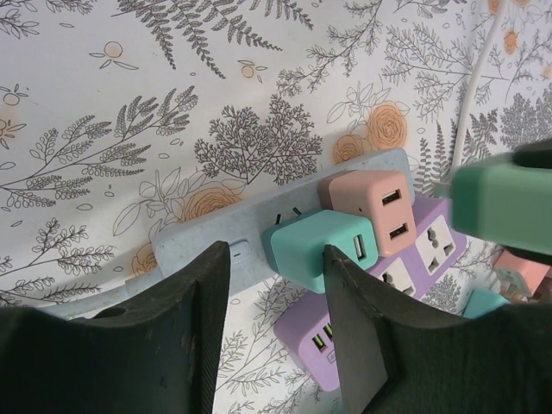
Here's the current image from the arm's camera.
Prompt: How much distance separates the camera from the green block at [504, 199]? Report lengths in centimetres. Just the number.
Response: 11.2

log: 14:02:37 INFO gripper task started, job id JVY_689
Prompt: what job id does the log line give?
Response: the job id in the log is JVY_689.

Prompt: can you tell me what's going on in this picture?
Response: a dark gripper is reaching toward a grey strip holding teal and pink blocks, with more colourful pieces around it on a surface patterned with plants.

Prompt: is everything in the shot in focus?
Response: no, the right edge is blurry

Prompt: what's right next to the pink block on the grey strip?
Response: a teal block

